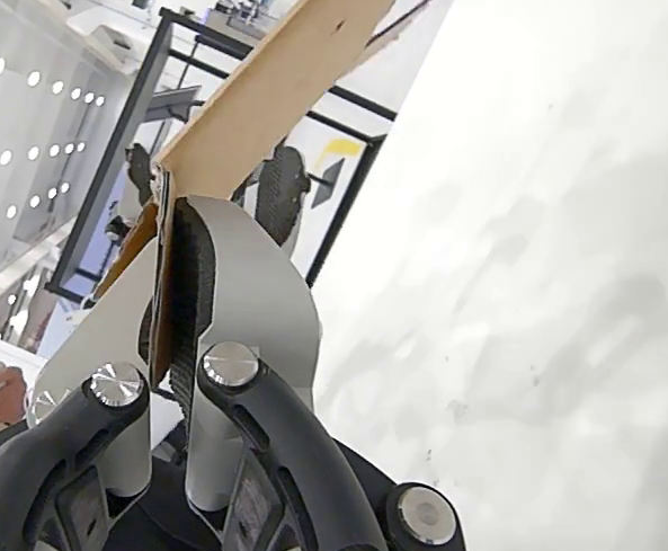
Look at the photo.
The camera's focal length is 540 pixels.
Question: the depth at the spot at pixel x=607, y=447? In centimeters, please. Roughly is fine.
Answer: approximately 28 centimeters

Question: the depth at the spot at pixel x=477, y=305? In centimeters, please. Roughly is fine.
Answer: approximately 41 centimeters

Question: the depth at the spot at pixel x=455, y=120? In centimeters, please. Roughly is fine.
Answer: approximately 55 centimeters

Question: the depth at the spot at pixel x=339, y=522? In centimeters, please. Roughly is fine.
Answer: approximately 7 centimeters

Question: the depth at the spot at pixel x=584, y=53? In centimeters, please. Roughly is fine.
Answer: approximately 41 centimeters

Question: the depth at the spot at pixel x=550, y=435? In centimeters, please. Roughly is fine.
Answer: approximately 31 centimeters

